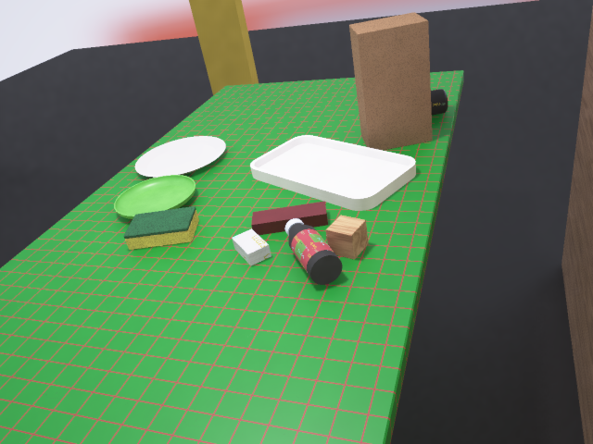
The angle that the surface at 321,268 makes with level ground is 90°.
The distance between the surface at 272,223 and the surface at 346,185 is 17 cm.
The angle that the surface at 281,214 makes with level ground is 0°.
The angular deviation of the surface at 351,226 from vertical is 89°.
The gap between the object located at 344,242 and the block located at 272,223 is 5 cm.
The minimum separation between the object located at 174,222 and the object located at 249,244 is 9 cm.
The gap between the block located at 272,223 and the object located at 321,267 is 2 cm.
